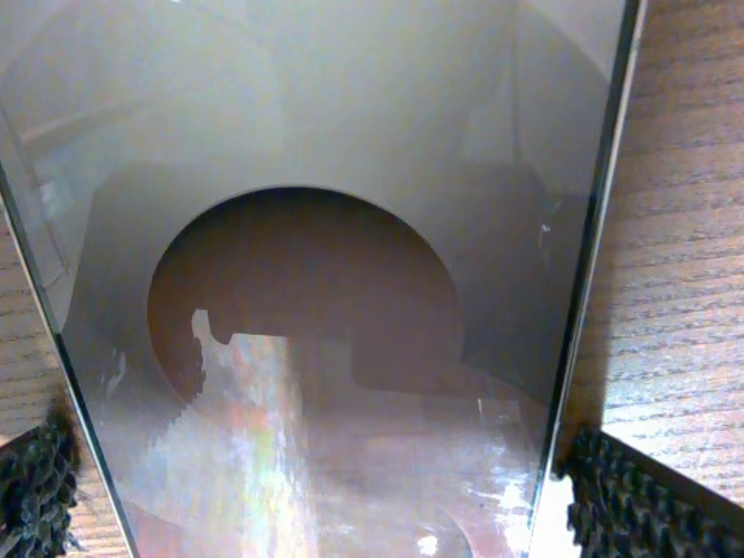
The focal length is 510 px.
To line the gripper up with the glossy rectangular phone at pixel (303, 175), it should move 0 inches left and 2 inches up.
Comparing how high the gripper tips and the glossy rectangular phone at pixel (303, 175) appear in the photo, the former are lower.
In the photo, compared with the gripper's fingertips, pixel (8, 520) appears lower.
